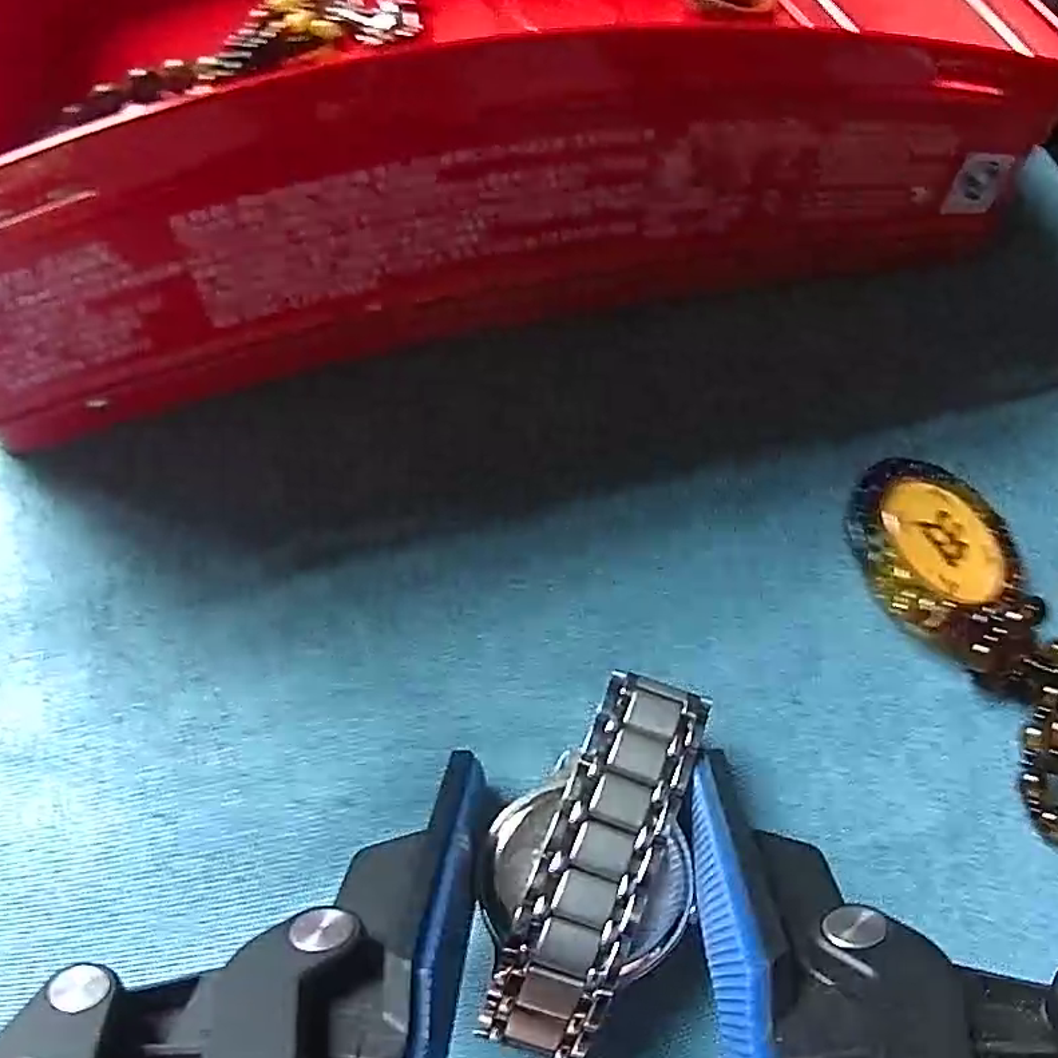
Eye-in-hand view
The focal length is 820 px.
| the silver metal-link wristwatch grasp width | 1.5 cm. |
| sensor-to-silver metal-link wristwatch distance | 11.2 cm. |
